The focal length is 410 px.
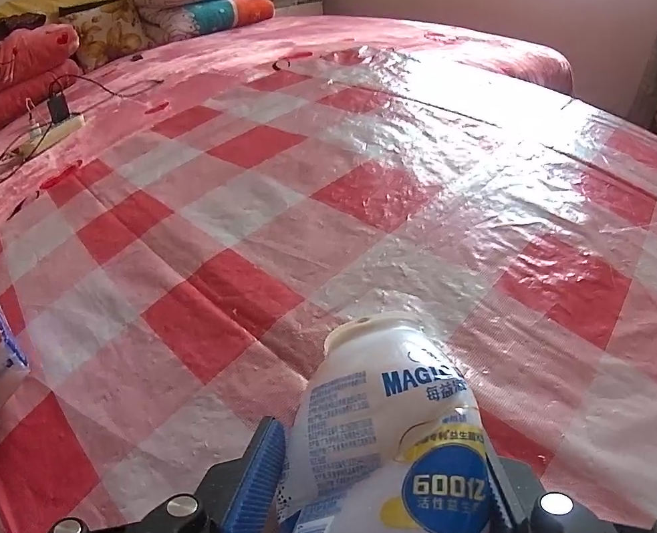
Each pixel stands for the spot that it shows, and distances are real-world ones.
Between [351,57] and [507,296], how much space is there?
16.15 inches

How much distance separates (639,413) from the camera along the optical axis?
0.12 meters

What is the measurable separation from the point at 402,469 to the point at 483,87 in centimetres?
39.4

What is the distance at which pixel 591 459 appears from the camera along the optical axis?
107 mm

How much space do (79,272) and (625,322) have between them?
28.5cm

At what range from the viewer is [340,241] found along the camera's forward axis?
0.20 metres

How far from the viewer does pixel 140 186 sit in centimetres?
27.4

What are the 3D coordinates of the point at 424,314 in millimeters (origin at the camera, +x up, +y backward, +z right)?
(-19, -163, 39)

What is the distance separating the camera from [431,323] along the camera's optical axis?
0.16 metres

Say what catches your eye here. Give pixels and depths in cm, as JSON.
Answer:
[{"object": "pink bed", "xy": [252, 55], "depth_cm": 102.2}, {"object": "crumpled white bottle", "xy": [385, 482], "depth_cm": 8.1}]

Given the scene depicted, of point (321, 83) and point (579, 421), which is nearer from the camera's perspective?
point (579, 421)

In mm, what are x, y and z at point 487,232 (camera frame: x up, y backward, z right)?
(19, -199, 80)

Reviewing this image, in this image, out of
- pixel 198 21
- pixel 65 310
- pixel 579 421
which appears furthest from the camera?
pixel 198 21

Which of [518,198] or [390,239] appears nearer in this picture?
[390,239]

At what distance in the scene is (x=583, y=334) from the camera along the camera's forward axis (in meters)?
0.15

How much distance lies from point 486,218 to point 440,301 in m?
0.07

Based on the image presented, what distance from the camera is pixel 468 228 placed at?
0.20 meters

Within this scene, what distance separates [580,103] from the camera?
0.35 meters
